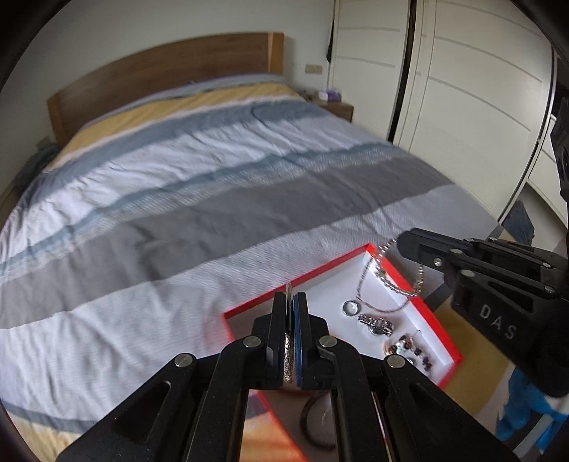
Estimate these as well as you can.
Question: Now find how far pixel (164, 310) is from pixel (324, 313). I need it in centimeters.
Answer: 20.0 centimeters

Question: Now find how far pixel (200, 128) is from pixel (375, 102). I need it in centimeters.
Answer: 127.2 centimeters

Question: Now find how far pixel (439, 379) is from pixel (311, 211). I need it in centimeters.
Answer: 32.1 centimeters

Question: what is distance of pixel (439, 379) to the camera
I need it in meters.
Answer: 0.178 meters

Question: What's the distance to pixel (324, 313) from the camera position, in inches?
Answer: 9.8 inches

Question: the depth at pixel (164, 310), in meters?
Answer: 0.235 meters

